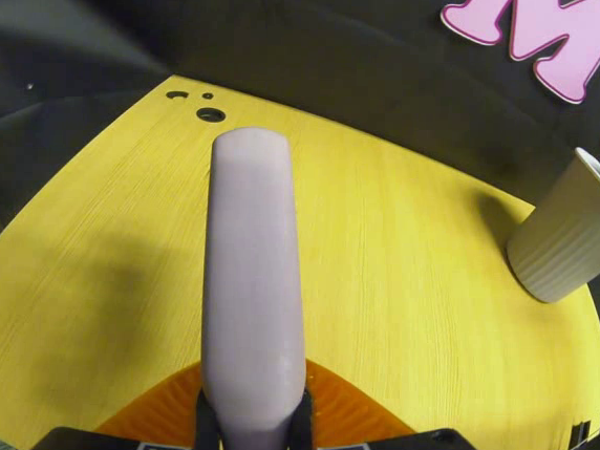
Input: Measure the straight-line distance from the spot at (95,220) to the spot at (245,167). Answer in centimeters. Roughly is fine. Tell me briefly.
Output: Somewhere around 30 cm.
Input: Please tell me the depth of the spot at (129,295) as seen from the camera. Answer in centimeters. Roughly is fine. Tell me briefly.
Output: It's about 30 cm away.
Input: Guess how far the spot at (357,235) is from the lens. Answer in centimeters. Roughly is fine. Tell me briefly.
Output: Maybe 47 cm.
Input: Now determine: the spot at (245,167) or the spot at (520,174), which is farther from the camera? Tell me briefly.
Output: I think the spot at (520,174).
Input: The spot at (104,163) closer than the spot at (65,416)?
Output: No
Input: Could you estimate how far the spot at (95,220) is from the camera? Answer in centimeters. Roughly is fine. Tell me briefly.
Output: I'd say 34 cm.
